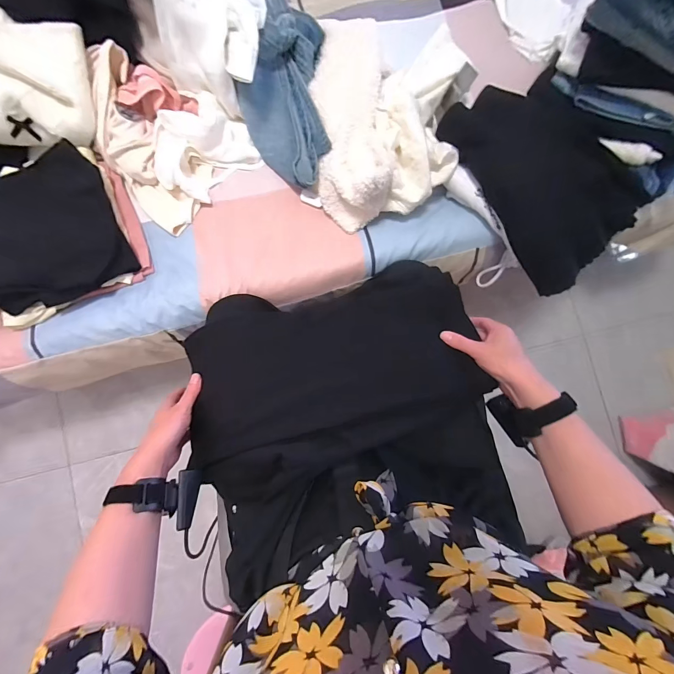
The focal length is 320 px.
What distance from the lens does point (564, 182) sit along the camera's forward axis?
56.7 centimetres

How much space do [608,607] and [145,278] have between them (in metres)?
0.73

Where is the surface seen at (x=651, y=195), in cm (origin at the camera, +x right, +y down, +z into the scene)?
(57.1, -25.6, 58.5)

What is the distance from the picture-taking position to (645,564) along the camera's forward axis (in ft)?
0.93

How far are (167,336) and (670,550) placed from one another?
718mm

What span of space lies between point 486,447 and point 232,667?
1.206 feet

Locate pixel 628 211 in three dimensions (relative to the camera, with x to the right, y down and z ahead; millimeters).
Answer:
(533, -229, 590)

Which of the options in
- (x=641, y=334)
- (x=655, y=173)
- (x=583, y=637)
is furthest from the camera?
(x=641, y=334)

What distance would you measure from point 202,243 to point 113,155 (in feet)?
0.73

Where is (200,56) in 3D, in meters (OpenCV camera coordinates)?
(-0.225, -0.462, 0.531)

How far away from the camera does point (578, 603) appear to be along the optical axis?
221mm

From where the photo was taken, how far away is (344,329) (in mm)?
522

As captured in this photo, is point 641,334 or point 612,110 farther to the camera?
point 641,334

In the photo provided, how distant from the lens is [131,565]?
12.83 inches

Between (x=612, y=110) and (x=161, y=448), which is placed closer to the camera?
(x=161, y=448)

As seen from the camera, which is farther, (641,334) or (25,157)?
(641,334)

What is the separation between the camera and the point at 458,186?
1.979ft

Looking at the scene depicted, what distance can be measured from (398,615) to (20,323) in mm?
702

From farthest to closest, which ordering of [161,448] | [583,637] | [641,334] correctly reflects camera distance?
1. [641,334]
2. [161,448]
3. [583,637]

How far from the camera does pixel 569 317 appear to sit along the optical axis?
1.06 metres

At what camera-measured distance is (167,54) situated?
1.809 ft

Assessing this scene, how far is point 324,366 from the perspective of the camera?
51.5 centimetres

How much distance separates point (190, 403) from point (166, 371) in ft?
2.12
